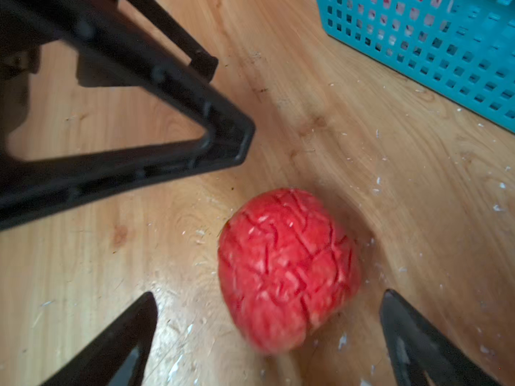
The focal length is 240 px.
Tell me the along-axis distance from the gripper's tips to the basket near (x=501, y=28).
Counting only the direction the gripper points, the basket near (x=501, y=28) is ahead of the jaw tips by 9.1 cm.
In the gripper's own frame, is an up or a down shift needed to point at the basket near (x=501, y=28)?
For pointing at the basket near (x=501, y=28), the required vertical shift in the gripper's own frame is up.
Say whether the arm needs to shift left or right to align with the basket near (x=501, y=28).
Aligning the TCP with the basket near (x=501, y=28) requires a shift to the right.
